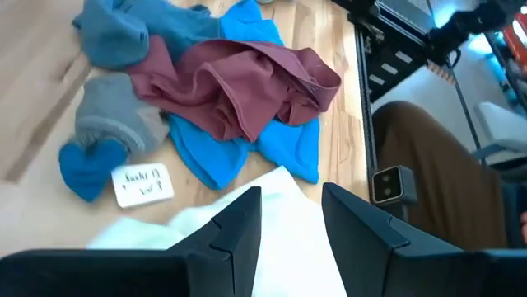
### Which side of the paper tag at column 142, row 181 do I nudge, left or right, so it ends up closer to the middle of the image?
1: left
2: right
1

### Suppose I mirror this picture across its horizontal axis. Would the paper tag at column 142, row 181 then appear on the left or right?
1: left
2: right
1

